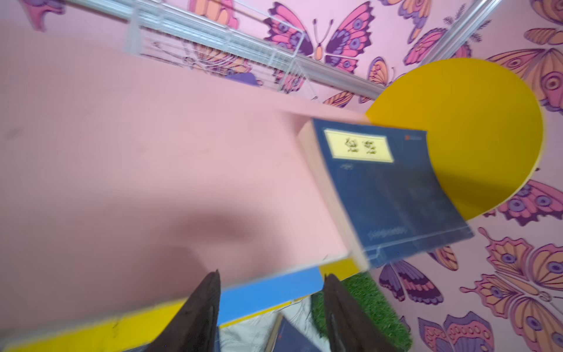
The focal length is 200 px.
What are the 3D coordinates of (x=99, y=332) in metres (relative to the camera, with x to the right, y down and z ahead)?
(-0.176, 0.153, 0.201)

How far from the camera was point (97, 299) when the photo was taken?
7.9 cm

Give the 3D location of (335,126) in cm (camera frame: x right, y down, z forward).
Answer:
(6.2, -4.3, 19.5)

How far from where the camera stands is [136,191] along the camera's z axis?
10.8 cm

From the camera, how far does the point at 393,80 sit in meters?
0.567

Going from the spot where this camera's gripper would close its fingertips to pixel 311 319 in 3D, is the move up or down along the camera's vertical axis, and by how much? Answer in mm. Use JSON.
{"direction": "down", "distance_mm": 303}

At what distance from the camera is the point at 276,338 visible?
43.2 cm

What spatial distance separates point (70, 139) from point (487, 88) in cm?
35.9

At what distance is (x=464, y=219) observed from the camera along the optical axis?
0.218 meters

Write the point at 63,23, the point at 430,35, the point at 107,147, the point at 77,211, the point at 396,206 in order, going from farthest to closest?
the point at 430,35, the point at 63,23, the point at 396,206, the point at 107,147, the point at 77,211

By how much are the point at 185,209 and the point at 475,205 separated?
28.8cm

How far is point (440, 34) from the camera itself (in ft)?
1.627

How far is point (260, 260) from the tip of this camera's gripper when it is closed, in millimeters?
21

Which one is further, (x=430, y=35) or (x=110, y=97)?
(x=430, y=35)

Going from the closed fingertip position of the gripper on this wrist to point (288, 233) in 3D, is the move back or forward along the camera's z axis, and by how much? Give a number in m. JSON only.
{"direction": "forward", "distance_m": 0.038}

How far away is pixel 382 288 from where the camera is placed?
0.660 meters

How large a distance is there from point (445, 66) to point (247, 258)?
0.306 m

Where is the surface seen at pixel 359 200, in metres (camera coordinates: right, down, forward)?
(0.072, 0.021, 0.161)

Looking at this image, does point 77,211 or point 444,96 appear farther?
point 444,96

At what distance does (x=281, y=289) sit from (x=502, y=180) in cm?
34.3

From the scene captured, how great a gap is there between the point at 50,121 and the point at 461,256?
29.10 inches

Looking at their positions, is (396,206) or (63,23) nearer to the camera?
(396,206)

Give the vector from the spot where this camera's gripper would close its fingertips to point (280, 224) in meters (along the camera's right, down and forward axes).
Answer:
(0.005, -0.017, 0.039)

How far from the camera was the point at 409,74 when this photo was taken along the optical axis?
0.897 feet

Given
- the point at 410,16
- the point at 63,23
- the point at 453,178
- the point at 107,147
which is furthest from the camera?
the point at 410,16

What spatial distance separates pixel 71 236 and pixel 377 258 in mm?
174

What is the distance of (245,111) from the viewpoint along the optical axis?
0.615 feet
